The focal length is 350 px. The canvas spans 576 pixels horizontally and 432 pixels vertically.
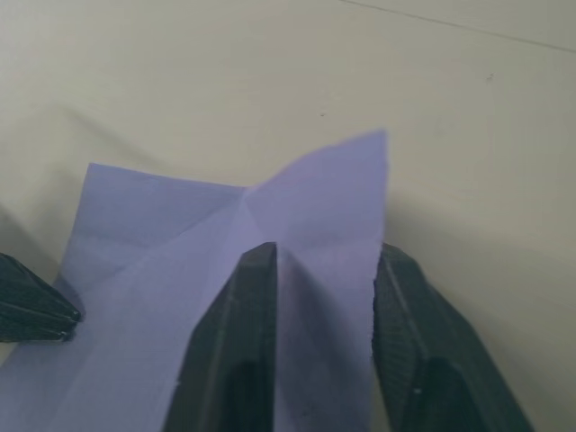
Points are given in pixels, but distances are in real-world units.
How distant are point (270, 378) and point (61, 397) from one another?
97 mm

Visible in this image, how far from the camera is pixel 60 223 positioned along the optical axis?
15.5 cm

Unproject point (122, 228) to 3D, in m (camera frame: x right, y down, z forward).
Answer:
(-0.064, 0.006, 0.137)

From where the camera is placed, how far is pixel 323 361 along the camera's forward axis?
80mm

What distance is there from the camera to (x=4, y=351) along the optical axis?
131mm

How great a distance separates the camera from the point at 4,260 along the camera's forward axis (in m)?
0.127

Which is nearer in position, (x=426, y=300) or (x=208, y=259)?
(x=426, y=300)

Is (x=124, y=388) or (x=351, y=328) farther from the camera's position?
(x=124, y=388)

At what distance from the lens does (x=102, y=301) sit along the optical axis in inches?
5.16

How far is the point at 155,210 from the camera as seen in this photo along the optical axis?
135mm

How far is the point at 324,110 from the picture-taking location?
0.138 m

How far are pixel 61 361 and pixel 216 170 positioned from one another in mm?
89

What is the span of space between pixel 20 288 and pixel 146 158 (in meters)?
0.069

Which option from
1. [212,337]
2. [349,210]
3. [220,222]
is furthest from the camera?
[220,222]

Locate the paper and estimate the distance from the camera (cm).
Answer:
(324,190), 10.5 cm

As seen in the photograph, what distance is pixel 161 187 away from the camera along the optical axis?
5.43 inches

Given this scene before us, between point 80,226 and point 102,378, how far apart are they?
61 mm

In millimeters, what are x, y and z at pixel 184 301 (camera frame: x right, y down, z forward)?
(-36, 30, 122)
